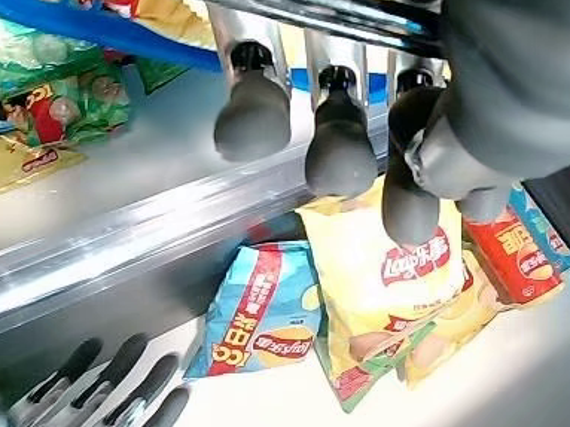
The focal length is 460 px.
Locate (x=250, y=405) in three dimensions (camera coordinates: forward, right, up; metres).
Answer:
(0.551, -0.038, -0.223)

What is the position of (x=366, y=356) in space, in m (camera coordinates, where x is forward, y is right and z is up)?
(0.468, 0.084, -0.146)

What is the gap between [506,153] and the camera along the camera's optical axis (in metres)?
0.07

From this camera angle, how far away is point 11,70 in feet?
1.83

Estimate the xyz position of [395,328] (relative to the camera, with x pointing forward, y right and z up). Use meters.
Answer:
(0.450, 0.110, -0.114)

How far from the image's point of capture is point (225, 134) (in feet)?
0.36

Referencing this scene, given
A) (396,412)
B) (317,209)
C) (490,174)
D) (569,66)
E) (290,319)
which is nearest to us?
(569,66)

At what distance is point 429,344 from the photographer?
55.5 cm

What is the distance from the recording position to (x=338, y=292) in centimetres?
43.2

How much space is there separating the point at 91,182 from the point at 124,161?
2.04 inches

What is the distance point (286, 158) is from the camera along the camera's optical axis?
389 millimetres

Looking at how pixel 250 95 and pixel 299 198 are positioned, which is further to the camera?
pixel 299 198

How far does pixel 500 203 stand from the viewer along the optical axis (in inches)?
4.41

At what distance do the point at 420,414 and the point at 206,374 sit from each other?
270mm

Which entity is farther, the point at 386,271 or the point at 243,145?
the point at 386,271

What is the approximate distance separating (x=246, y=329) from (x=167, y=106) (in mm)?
403

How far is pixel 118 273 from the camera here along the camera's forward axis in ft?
1.17

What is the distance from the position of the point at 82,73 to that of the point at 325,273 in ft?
1.34

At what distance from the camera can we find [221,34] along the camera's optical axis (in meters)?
0.12

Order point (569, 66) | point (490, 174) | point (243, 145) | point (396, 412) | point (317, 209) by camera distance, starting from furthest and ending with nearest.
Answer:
1. point (396, 412)
2. point (317, 209)
3. point (243, 145)
4. point (490, 174)
5. point (569, 66)

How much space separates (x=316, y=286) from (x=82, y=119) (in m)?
0.36

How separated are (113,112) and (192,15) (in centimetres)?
34.9

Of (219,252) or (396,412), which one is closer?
(219,252)
